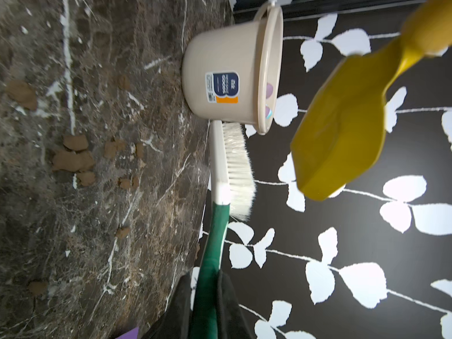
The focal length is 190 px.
Seen from the wrist camera, the brush at pixel (233,186) is offset from the fingertips by 21 mm to the right.
The end effector points straight at the bucket at pixel (233,56) after shifting 54 mm to the right and 104 mm up.
According to the wrist camera, the brush at pixel (233,186) sits relative to the claw's center line at 22 mm up.
